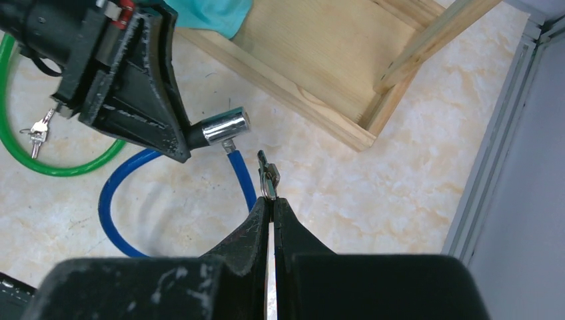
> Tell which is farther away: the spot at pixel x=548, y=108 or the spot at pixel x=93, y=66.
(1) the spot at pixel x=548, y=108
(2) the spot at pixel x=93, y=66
(1) the spot at pixel x=548, y=108
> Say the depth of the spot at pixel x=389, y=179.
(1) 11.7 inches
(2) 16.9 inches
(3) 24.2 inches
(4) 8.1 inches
(2) 16.9 inches
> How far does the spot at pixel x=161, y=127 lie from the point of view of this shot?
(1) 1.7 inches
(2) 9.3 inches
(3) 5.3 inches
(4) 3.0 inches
(2) 9.3 inches
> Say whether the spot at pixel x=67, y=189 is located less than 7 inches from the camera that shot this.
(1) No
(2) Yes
(1) No
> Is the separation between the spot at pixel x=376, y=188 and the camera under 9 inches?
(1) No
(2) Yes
(1) No
